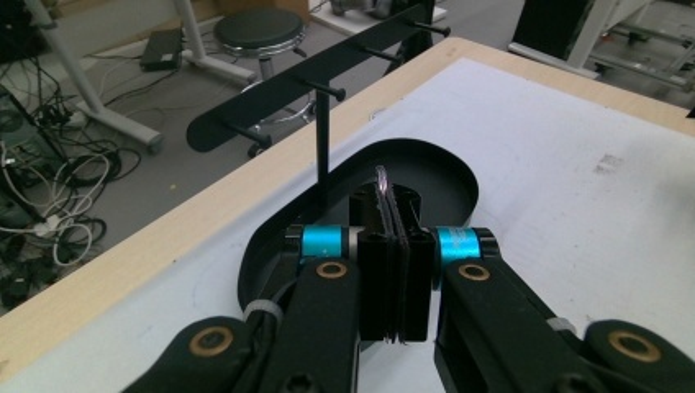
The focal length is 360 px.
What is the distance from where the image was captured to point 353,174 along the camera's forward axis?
43.8cm

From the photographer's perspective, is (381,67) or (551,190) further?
(381,67)

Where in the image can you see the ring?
(381,174)

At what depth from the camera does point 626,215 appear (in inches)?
15.94

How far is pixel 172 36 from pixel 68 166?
43.64 inches

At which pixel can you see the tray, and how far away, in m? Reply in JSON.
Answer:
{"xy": [443, 156], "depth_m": 0.436}

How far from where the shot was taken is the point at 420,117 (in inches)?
20.95

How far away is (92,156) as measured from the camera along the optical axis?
1410 mm

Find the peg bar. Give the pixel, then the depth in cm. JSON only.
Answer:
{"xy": [318, 77], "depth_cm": 26.5}

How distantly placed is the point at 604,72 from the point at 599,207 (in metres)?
1.954

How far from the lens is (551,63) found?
192.5 cm

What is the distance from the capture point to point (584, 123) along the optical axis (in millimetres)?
523

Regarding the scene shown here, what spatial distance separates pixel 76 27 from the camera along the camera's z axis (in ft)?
4.492

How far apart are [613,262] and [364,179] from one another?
27.8cm

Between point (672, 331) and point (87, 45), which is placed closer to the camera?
point (672, 331)

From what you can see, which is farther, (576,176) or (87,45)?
(87,45)

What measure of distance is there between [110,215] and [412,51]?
1309 millimetres

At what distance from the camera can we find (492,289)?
66mm

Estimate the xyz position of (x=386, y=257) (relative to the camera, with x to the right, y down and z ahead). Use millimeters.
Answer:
(9, 15, 83)

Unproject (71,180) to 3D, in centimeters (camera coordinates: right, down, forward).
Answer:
(-103.7, -5.5, 132.9)
